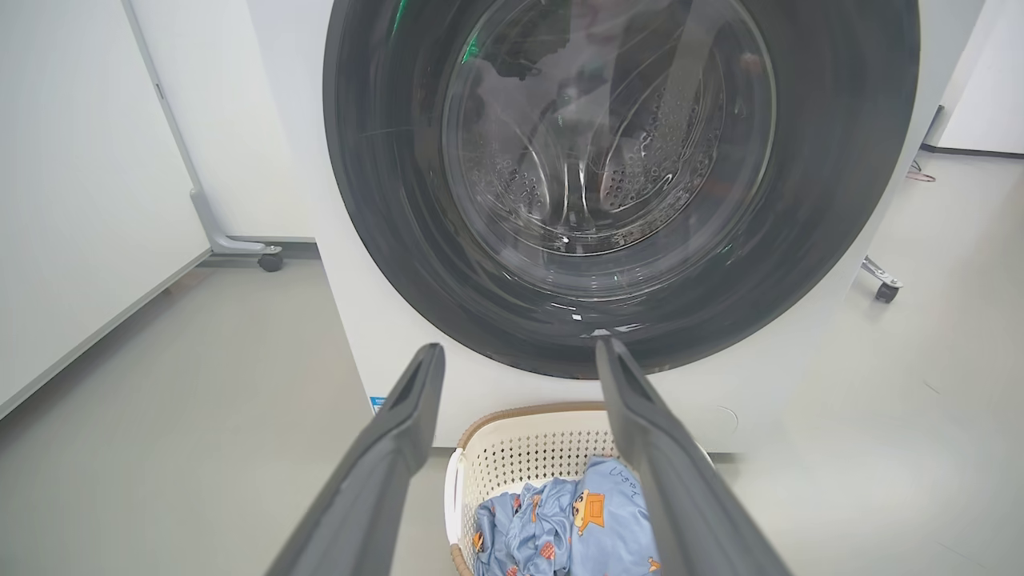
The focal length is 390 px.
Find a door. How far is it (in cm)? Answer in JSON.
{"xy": [384, 199], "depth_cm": 37.5}
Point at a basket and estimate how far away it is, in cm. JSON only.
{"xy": [519, 448], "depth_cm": 55.1}
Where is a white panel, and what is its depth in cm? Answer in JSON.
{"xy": [79, 199], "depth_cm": 73.9}
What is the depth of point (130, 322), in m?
0.89
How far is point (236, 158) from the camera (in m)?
0.97
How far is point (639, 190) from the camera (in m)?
0.43
